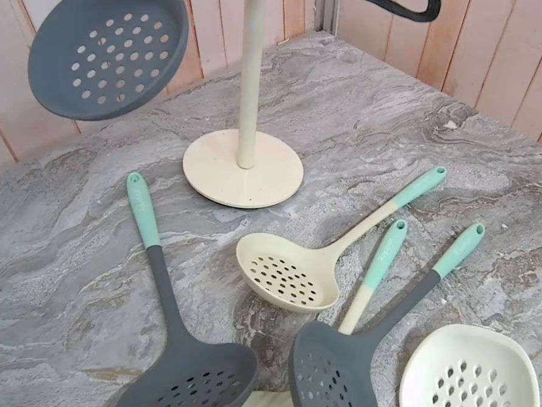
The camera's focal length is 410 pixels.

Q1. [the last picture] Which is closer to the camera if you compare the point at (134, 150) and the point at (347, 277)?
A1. point at (347, 277)

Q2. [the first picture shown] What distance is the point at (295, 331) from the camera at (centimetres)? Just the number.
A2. 36.7

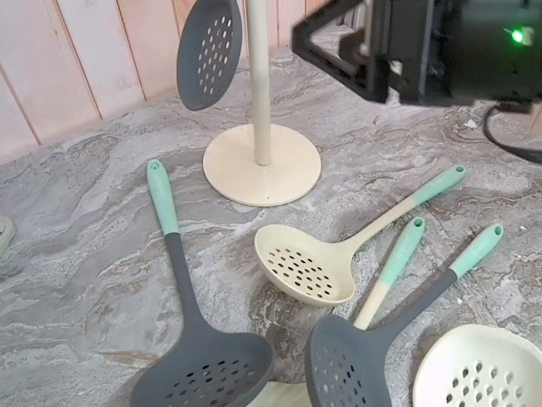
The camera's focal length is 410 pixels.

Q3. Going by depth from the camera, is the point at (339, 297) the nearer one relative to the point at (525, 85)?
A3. No

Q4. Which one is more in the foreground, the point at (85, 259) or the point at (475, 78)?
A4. point at (475, 78)

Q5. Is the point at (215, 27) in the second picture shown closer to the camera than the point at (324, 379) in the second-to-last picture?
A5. No

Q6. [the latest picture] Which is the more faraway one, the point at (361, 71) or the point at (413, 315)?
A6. point at (413, 315)

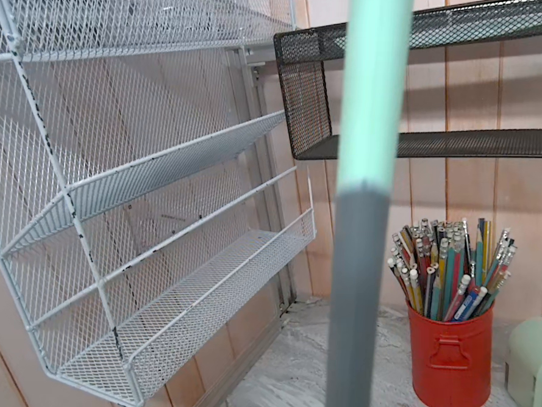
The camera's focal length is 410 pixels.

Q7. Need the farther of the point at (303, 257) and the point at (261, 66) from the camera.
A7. point at (303, 257)

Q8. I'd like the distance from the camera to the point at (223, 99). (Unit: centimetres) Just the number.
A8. 57.9

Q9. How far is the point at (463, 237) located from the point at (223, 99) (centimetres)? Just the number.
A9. 35.8

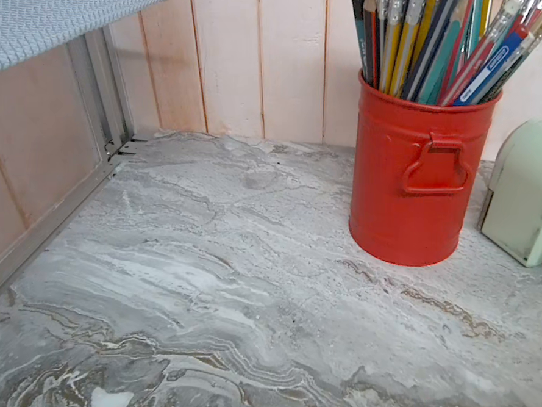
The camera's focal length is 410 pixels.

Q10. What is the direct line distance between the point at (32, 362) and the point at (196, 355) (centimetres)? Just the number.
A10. 8.5

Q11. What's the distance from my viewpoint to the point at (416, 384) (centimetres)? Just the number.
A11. 21.1

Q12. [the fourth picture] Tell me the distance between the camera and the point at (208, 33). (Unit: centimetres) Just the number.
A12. 43.5

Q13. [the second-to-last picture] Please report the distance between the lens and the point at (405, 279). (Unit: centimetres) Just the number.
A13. 37.1

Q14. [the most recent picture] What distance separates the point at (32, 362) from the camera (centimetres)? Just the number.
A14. 24.3

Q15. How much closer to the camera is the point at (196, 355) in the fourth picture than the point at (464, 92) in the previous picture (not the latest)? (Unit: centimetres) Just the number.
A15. 25.0

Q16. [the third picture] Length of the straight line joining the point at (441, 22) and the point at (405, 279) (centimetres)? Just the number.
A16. 21.9

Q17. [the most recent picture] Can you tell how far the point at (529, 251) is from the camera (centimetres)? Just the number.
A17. 26.5

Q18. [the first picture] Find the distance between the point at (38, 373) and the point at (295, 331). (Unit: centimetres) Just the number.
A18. 20.3

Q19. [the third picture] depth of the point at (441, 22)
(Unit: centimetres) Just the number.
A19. 35.0

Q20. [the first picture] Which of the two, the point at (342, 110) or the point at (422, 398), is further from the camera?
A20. point at (342, 110)

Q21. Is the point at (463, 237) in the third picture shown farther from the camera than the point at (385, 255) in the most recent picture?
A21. Yes

